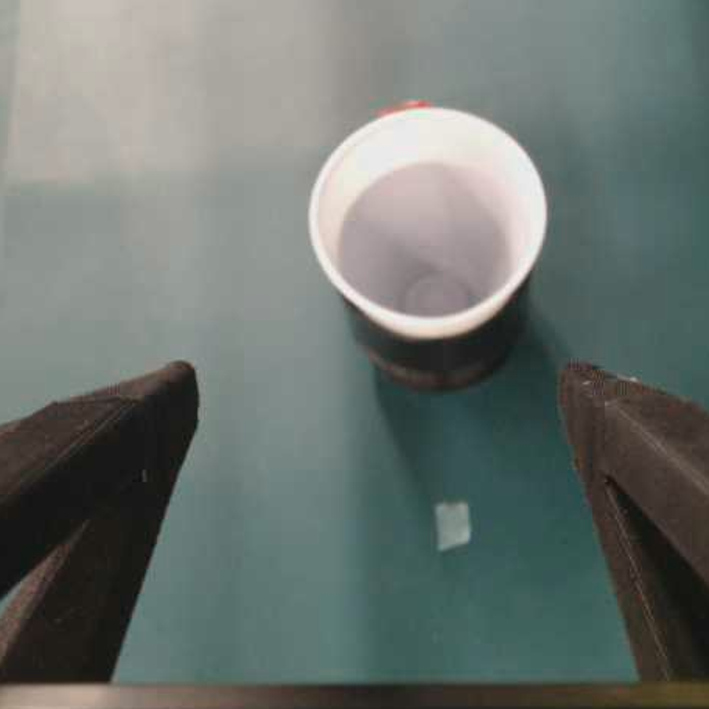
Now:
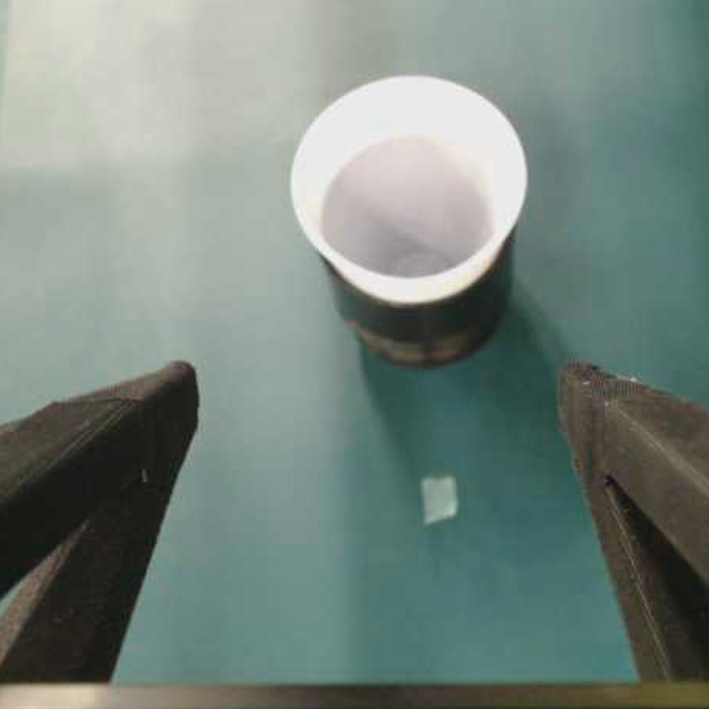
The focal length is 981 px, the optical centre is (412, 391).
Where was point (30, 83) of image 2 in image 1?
[40, 93]
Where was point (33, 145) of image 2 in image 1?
[44, 157]
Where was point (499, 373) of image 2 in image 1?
[512, 399]
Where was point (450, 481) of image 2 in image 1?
[463, 507]
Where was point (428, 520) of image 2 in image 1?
[441, 545]
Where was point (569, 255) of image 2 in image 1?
[582, 280]
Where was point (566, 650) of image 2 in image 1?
[577, 677]
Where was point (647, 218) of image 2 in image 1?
[660, 243]
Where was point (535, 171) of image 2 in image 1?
[549, 194]
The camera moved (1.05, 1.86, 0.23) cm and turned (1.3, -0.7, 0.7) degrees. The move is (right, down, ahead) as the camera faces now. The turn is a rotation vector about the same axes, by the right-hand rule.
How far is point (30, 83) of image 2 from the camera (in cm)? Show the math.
Same point in image 1: (40, 93)
Lens distortion: small
Corrected for the turn = (40, 93) rotated by (-1.3, 0.7, -0.7) degrees = (53, 123)
Shift in y = 123 - 83 = 40 px
Pixels from centre = 123 - 391 = -268 px
Depth = (focal length · move down - pixels from centre · move ahead) / shift = (981 · 1.86 - (-268) · 0.23) / 40 = (1824.66 - (-61.64)) / 40 = 1886.3 / 40 = 47.2 cm
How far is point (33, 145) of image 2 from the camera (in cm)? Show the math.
Same point in image 1: (44, 157)
Lens distortion: small
Corrected for the turn = (44, 157) rotated by (-1.3, 0.7, -0.7) degrees = (57, 186)
Shift in y = 186 - 145 = 41 px
Pixels from centre = 186 - 391 = -205 px
Depth = (focal length · move down - pixels from centre · move ahead) / shift = (981 · 1.86 - (-205) · 0.23) / 41 = (1824.66 - (-47.15)) / 41 = 1871.81 / 41 = 45.7 cm
